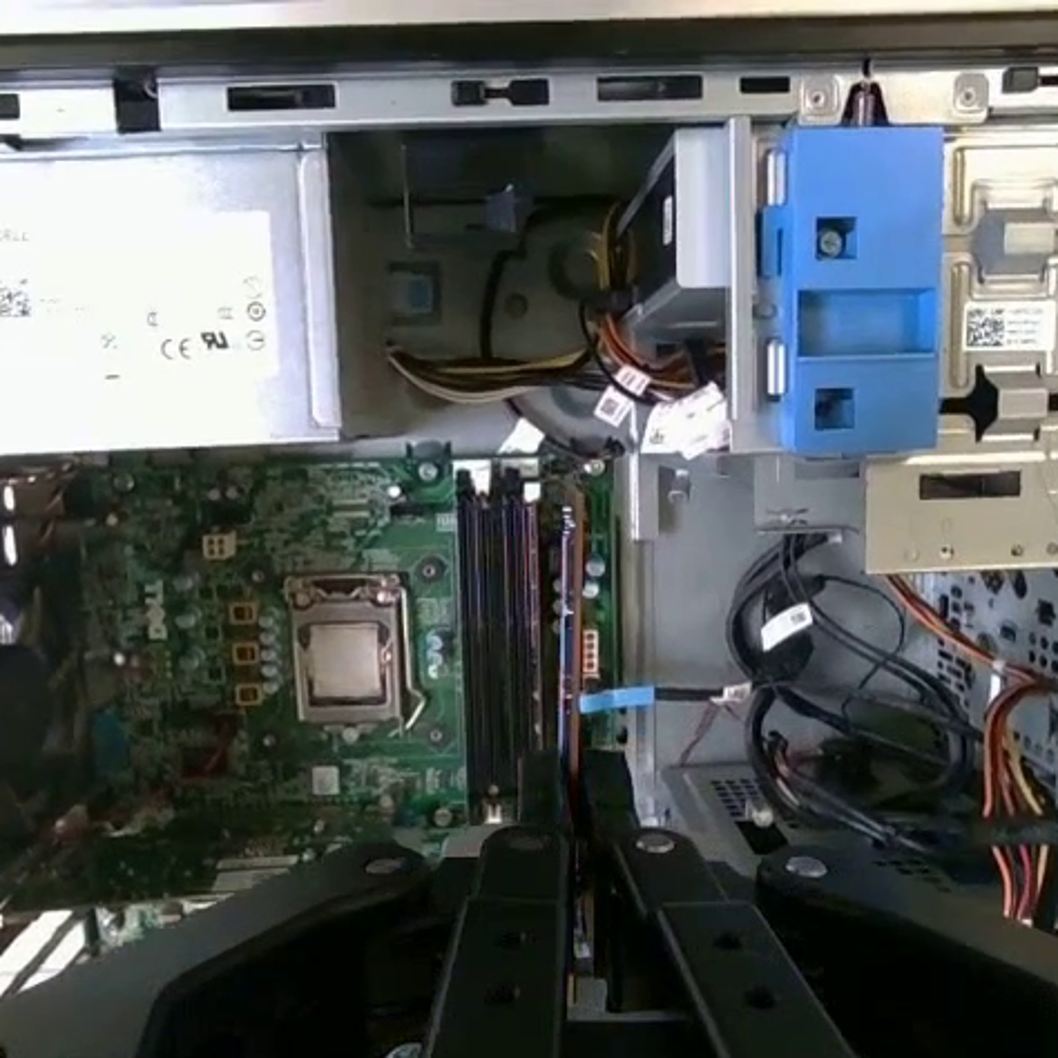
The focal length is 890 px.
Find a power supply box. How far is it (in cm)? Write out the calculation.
Location: (79, 315)
Opposite edges: (91, 160), (100, 450)
Apparent span = sqrt((100 - 91)^2 + (450 - 160)^2) = 290 px
Physical span: about 7.6 cm
Depth = focal length * physical span / apparent span = 890 * 7.6 / 290 = 23.3 cm
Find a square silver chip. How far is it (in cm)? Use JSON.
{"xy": [340, 666], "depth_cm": 38.9}
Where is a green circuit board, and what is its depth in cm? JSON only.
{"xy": [188, 695], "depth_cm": 39.5}
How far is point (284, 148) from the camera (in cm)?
23.0
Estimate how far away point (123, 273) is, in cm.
23.3
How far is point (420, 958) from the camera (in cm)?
10.7
